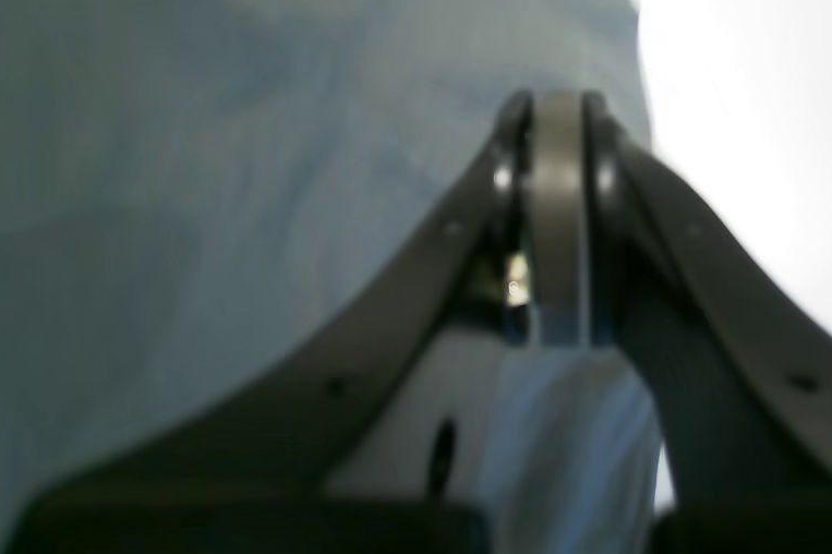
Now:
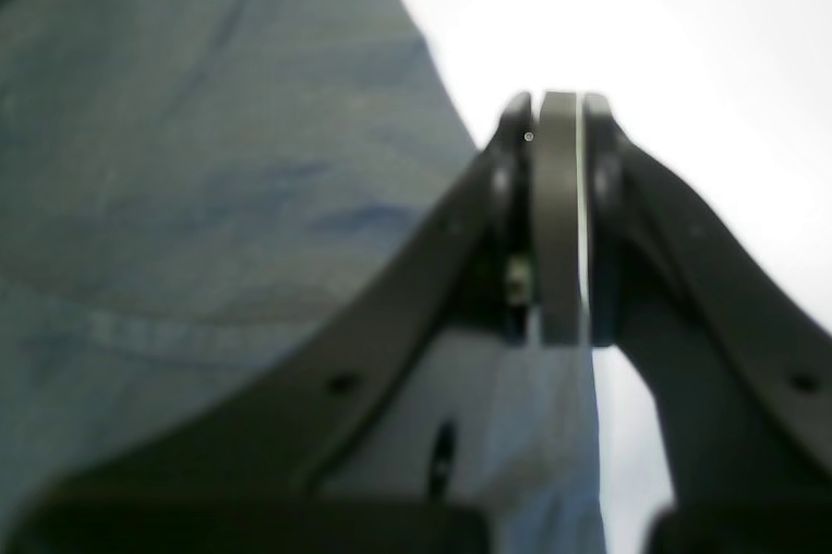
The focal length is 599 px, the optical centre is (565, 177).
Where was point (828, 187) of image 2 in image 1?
out of view
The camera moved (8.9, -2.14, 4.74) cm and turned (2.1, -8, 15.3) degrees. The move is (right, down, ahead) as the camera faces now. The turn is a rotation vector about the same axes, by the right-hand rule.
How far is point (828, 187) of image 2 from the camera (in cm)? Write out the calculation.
In image 1: out of view, so can't triangulate
Estimated depth ≈ 27.3 cm
